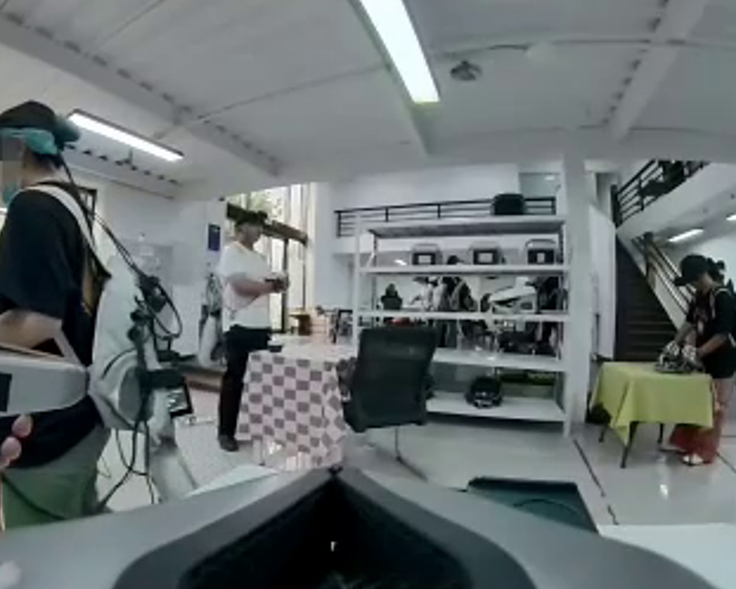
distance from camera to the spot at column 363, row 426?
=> The depth is 1849 millimetres.
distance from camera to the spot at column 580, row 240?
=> The depth is 3072 millimetres.
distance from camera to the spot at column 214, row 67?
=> The depth is 2373 millimetres.
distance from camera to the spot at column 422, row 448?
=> The depth is 2529 millimetres.
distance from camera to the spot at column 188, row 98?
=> The depth is 2752 millimetres.
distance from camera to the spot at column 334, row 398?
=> The depth is 1894 millimetres.
